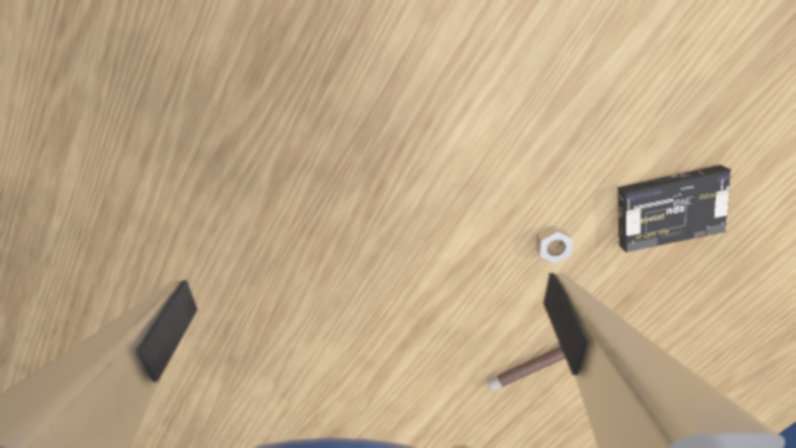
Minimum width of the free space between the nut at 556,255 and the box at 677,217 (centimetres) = 3.2
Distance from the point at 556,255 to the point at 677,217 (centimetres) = 7.4
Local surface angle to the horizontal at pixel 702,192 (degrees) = 0
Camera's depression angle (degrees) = 65
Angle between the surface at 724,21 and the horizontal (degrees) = 0
